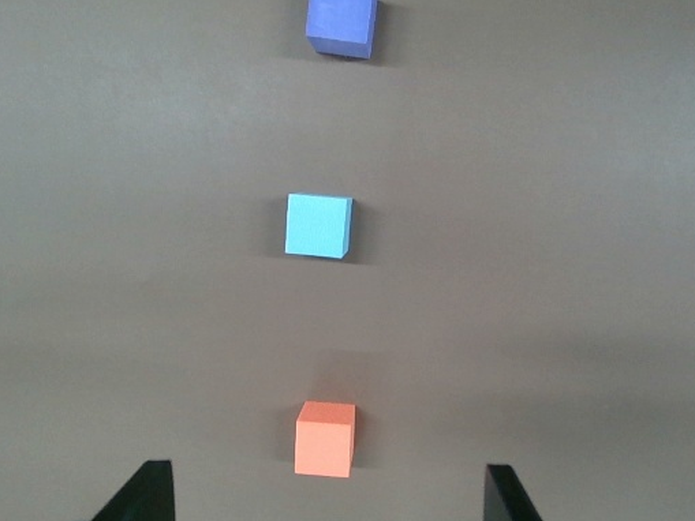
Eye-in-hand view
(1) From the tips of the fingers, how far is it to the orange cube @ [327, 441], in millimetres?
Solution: Measured at the fingertips, my distance to the orange cube @ [327, 441] is 434 millimetres.
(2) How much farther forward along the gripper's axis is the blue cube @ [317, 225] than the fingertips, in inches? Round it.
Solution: Depth-wise, along the approach, the blue cube @ [317, 225] lies in front of the fingers by 15 inches.
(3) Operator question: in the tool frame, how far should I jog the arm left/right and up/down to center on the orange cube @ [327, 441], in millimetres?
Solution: To line the gripper up with the orange cube @ [327, 441] in its own frame, it should move 32 millimetres to the left and 162 millimetres down.
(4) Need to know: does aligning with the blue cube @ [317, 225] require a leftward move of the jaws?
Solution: Yes.
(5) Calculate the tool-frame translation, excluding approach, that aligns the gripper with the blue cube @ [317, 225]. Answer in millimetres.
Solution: The in-plane displacement from the gripper axis to the blue cube @ [317, 225] amounts to 38 millimetres to the left and 74 millimetres up.
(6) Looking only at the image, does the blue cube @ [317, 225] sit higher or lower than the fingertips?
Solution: In the image, the blue cube @ [317, 225] appears higher than the fingertips.
